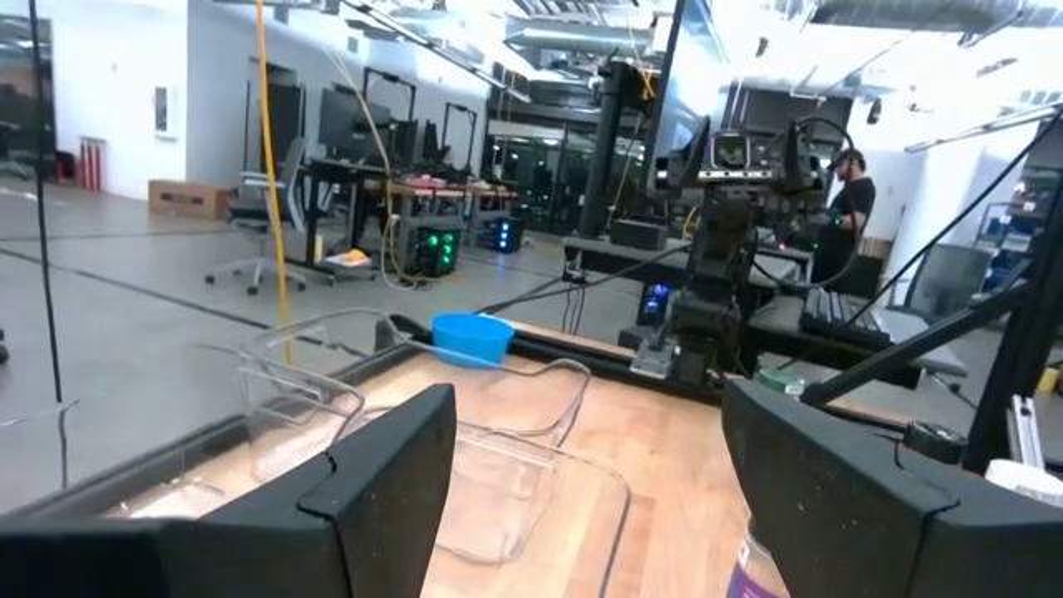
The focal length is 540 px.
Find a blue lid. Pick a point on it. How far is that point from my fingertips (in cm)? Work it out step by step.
Where the fingertips would meet: pixel (585, 398), depth ≈ 11.0 cm
Blue lid: pixel (470, 339), depth ≈ 72.2 cm
Forward = object depth − fingertip depth = 72.2 − 11.0 = 61.2 cm
Right of the fingertips ≈ -9.7 cm
Down from the fingertips ≈ 2.8 cm
Straight-line distance = √(forward² + right² + down²) = √(61.2² + (-9.7)² + 2.8²) = 62.0 cm
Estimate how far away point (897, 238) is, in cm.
480.5
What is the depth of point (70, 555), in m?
0.036
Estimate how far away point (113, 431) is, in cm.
186.5
